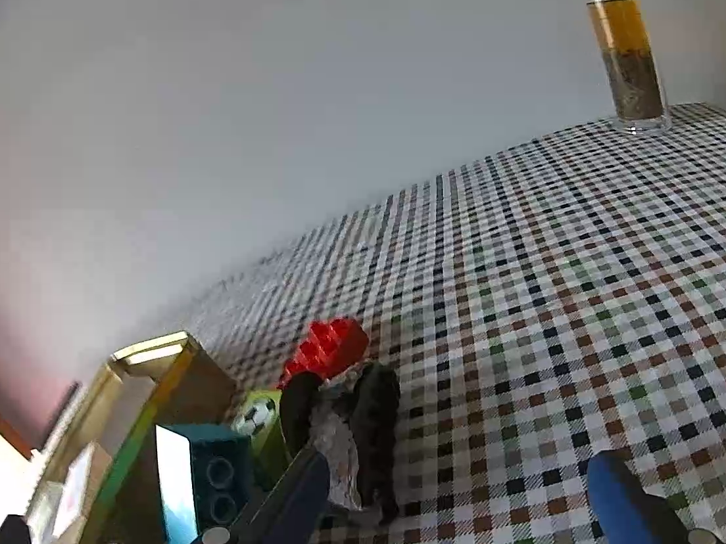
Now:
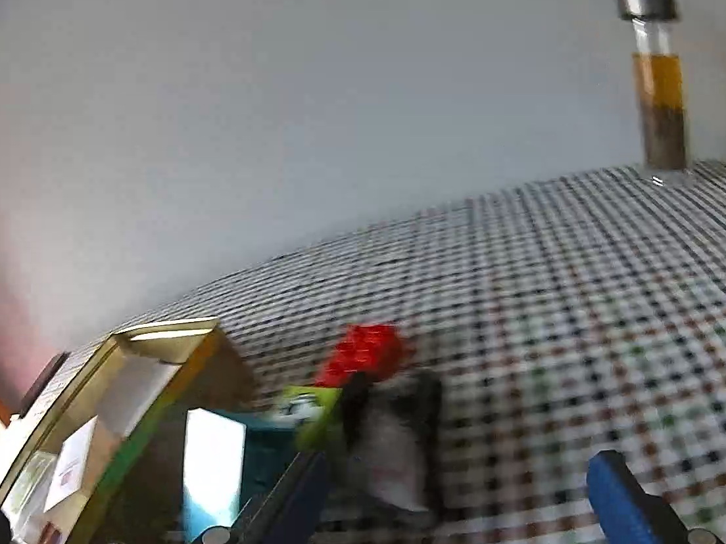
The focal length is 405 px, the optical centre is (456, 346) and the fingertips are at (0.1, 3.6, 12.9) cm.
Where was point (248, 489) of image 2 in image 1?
[210, 497]
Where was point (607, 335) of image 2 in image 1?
[574, 301]
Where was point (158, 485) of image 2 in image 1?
[149, 499]
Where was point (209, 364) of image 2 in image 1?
[184, 379]
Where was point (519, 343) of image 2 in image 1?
[480, 320]
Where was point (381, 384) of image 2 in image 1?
[331, 381]
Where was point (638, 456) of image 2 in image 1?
[601, 435]
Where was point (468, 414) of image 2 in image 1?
[425, 402]
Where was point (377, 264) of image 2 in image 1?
[349, 254]
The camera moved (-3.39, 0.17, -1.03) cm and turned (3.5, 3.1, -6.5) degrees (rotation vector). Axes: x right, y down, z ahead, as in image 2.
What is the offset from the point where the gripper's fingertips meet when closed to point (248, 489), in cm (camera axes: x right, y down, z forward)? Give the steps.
In image 1: (210, 497)
Lens distortion: too large to triangulate
Estimated depth: about 12.7 cm
Right of the camera: about -7.6 cm
Down from the camera: about 5.2 cm
From the fingertips = (right, down, depth) - fingertips = (-7.6, 5.2, 12.7) - (0.1, 3.6, 12.9) = (-7.7, 1.6, -0.2) cm
If I closed now, would that point be between the fingertips? no
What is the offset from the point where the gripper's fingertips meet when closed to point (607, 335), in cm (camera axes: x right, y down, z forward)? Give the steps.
In image 1: (574, 301)
Lens distortion: too large to triangulate
Estimated depth: about 21.3 cm
Right of the camera: about 8.4 cm
Down from the camera: about -0.6 cm
From the fingertips = (right, down, depth) - fingertips = (8.4, -0.6, 21.3) - (0.1, 3.6, 12.9) = (8.3, -4.2, 8.4) cm
If I closed now, would that point be between the fingertips? no
